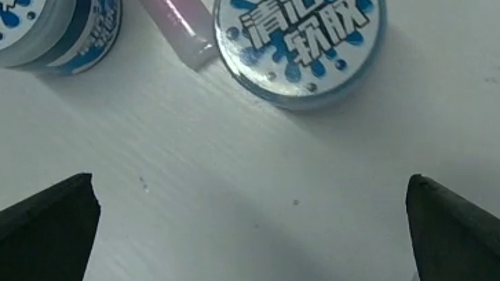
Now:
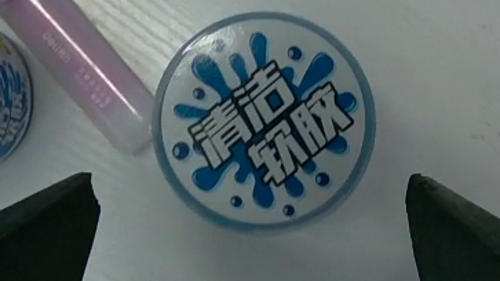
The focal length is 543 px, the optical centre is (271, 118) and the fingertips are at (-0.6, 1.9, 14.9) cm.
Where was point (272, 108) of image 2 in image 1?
[306, 6]
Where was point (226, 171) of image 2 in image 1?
[266, 52]
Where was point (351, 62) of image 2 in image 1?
out of view
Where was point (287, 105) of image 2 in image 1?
[317, 4]
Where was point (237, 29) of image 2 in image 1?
out of view
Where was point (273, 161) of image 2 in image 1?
[303, 47]
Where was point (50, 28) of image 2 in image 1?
out of view
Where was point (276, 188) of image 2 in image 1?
[303, 68]
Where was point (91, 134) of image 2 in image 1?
[164, 51]
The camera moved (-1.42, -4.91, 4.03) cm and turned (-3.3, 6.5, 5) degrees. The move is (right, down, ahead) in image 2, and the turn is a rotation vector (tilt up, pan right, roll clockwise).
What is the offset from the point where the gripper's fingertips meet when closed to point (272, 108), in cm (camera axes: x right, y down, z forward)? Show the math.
Same point in image 1: (306, 6)
Lens distortion: small
With the camera's turn undone = (306, 6) rotated by (3.3, -6.5, -5) degrees = (233, -27)
Shift in y = -27 − 108 = -135 px
Pixels from centre = -27 − 118 = -145 px
Depth = (focal length × move down − pixels from centre × move ahead) ÷ shift = (543 × (-4.91) − (-145) × 4.03) ÷ (-135) = (-2666.13 − (-584.35)) ÷ (-135) = -2081.78 ÷ (-135) = 15.4 cm
Right of the camera = (x − centre x) × depth ÷ focal length = (272 − 271) × 15.4 ÷ 543 = 0.0 cm
Down from the camera = (y − centre y) × depth ÷ focal length = (108 − 118) × 15.4 ÷ 543 = -0.3 cm
From the fingertips = (right, down, depth) − fingertips = (0.0, -0.3, 15.4) − (-0.6, 1.9, 14.9) = (0.6, -2.2, 0.5) cm
Between the fingers? no
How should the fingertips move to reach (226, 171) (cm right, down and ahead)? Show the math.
Same point in image 1: (266, 52)
Lens distortion: small
With the camera's turn undone = (266, 52) rotated by (3.3, -6.5, -5) degrees = (197, 23)
Shift in y = 23 − 171 = -148 px
Pixels from centre = 23 − 118 = -95 px
Depth = (focal length × move down − pixels from centre × move ahead) ÷ shift = (543 × (-4.91) − (-95) × 4.03) ÷ (-148) = (-2666.13 − (-382.85)) ÷ (-148) = -2283.28 ÷ (-148) = 15.4 cm
Right of the camera = (x − centre x) × depth ÷ focal length = (226 − 271) × 15.4 ÷ 543 = -1.3 cm
Down from the camera = (y − centre y) × depth ÷ focal length = (171 − 118) × 15.4 ÷ 543 = 1.5 cm
From the fingertips = (right, down, depth) − fingertips = (-1.3, 1.5, 15.4) − (-0.6, 1.9, 14.9) = (-0.7, -0.4, 0.5) cm
Between the fingers? maybe
